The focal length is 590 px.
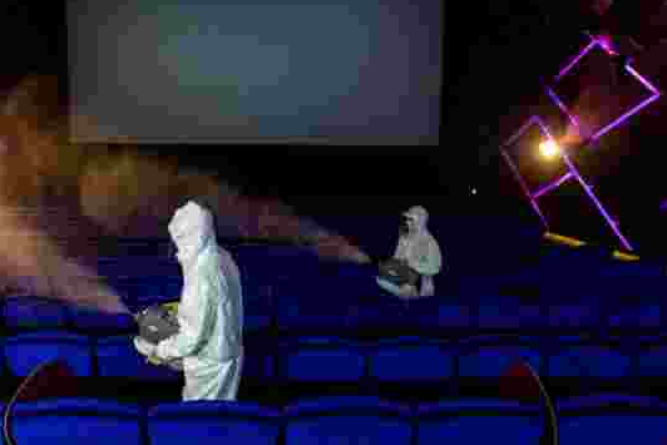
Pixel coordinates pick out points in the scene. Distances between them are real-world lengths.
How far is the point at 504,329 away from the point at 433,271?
2.50ft

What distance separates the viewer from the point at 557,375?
3865mm

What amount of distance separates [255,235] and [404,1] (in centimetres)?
546

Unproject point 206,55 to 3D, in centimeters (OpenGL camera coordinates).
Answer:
(-236, 309, -1049)

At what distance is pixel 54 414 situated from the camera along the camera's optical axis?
254 cm

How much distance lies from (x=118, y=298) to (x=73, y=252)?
7.50 feet

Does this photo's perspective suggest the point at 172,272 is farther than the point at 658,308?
Yes

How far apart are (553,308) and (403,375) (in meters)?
1.68

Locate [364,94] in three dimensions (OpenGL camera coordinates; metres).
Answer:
(0.57, 2.47, -11.20)

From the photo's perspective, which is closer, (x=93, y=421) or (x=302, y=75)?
(x=93, y=421)

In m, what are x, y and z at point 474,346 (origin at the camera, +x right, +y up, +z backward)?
(0.84, -0.73, -3.83)

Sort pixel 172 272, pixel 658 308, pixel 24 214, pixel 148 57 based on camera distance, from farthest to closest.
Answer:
pixel 148 57 → pixel 24 214 → pixel 172 272 → pixel 658 308

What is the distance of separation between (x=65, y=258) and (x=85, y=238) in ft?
3.08

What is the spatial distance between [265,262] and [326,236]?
73.9 inches

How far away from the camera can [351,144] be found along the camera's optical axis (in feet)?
37.7

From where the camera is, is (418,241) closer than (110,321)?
No

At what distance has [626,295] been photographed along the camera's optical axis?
570 centimetres

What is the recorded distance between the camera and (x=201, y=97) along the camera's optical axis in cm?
1067

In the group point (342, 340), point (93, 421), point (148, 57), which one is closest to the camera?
point (93, 421)

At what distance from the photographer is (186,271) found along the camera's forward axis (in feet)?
10.3

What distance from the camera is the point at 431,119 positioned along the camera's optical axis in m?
11.6

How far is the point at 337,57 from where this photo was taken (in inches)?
429

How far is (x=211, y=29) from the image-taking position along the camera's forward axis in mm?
10373
